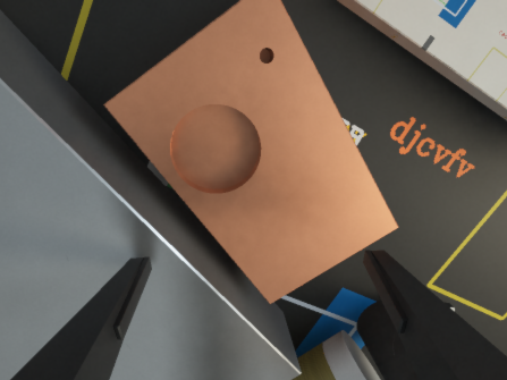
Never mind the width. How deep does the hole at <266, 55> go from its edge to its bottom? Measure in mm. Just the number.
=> 8
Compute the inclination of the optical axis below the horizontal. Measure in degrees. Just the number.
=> 68
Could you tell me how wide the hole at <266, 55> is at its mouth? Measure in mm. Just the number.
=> 5
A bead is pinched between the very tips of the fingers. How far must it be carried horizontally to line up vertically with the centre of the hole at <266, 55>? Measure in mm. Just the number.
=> 75
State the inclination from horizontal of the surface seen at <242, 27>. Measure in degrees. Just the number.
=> 0
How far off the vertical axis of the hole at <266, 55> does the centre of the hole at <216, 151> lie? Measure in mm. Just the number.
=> 41
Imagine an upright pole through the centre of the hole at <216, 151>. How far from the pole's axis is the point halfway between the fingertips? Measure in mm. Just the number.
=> 42
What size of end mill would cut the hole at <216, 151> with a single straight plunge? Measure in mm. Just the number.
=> 37
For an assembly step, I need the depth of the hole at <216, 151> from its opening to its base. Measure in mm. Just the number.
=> 5
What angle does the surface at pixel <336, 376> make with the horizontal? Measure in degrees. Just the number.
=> 67
